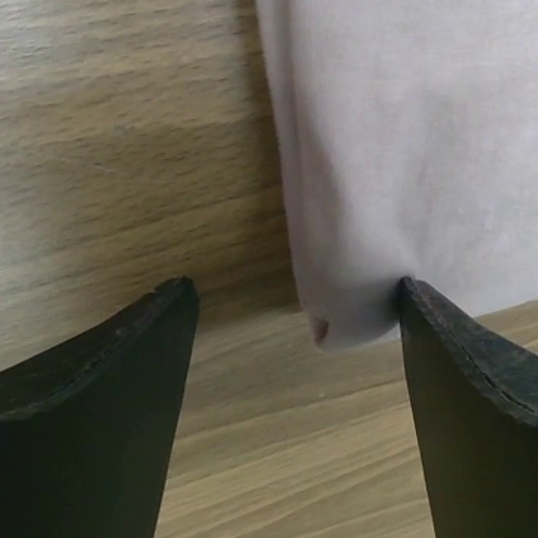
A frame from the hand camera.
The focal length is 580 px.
finger-to-cloth at pixel 528,58 gap - 3.2 inches
